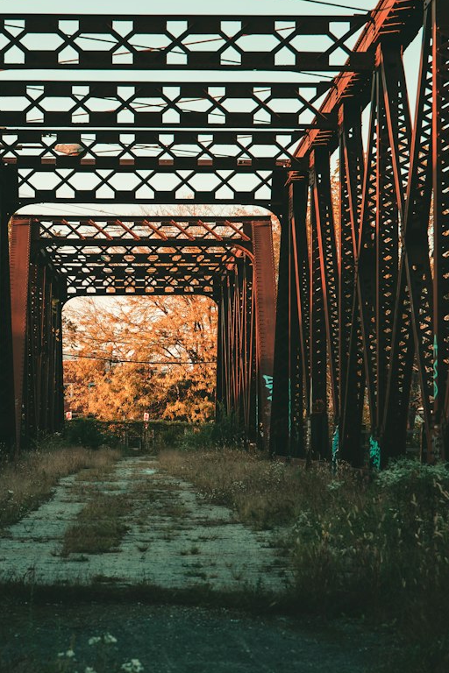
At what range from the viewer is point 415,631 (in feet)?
22.5

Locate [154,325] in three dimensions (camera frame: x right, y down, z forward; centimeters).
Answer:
(-366, -58, 5808)

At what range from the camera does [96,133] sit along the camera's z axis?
22.2m

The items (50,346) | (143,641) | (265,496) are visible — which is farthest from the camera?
(50,346)

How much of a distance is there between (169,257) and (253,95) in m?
18.6

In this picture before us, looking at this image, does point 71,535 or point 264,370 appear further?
point 264,370

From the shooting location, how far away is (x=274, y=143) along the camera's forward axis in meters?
23.9

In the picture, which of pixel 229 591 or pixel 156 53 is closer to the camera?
pixel 229 591

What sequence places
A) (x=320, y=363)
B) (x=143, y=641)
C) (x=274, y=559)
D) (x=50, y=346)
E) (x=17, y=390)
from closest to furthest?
1. (x=143, y=641)
2. (x=274, y=559)
3. (x=320, y=363)
4. (x=17, y=390)
5. (x=50, y=346)

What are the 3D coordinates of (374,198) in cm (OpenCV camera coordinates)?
(238, -220, 1799)

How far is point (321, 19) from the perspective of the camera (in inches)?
661

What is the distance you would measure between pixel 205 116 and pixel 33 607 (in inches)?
576

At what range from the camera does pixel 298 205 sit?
2602cm

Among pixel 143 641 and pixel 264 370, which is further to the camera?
pixel 264 370

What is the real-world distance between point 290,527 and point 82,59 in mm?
8571

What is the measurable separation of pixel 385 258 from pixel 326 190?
6.60 meters

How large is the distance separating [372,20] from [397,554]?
10.3m

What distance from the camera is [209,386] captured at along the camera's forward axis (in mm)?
56799

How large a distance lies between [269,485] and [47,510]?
428 centimetres

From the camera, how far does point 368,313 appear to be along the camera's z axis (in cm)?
1808

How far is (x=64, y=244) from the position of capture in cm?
3481

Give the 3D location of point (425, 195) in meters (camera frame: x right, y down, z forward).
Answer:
(2.65, -1.86, 14.97)

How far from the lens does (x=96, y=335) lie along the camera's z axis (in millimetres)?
59241
